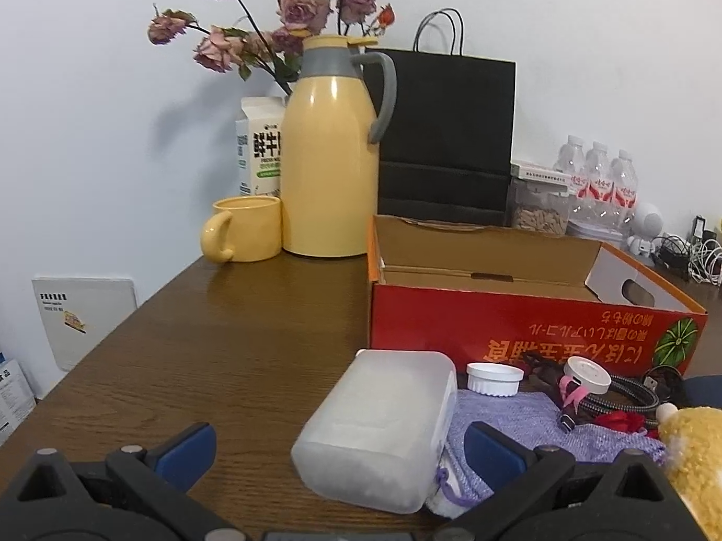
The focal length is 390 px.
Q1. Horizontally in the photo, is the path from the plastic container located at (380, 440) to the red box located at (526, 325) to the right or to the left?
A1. right

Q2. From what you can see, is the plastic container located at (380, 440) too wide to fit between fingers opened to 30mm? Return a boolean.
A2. true

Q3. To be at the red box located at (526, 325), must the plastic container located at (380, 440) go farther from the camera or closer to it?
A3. farther

